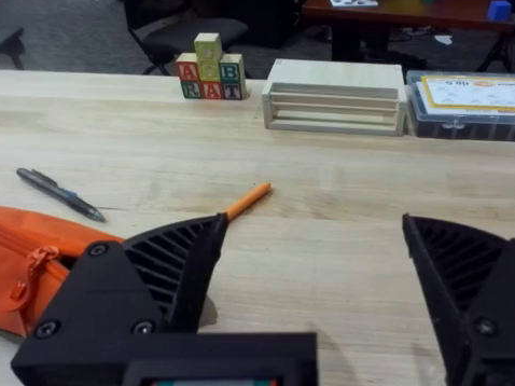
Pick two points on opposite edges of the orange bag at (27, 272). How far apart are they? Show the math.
True size ≈ 8.4 cm
Edges: (11, 331), (44, 214)
Size in the image = √((44 - 11)² + (331 - 214)²) = 122 px
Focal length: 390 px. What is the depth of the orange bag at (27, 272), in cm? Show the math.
Distance from the camera = focal length × true size / size in the image = 390 × 8.4 / 122 = 26.9 cm
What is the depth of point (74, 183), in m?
0.442
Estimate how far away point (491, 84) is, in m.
0.555
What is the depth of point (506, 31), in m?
1.210
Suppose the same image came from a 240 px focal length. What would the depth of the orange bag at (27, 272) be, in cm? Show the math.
Distance from the camera = focal length × true size / size in the image = 240 × 8.4 / 122 = 16.5 cm
